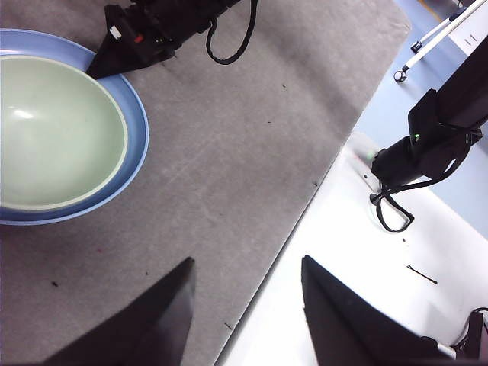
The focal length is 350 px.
### Which side of the image centre is crowded by the blue plate at (16, 41), left or right?
Left.

### To tow the blue plate at (16, 41) closer to the centre of the photo, which side of it should the rope be tied to, right or left?
Right.

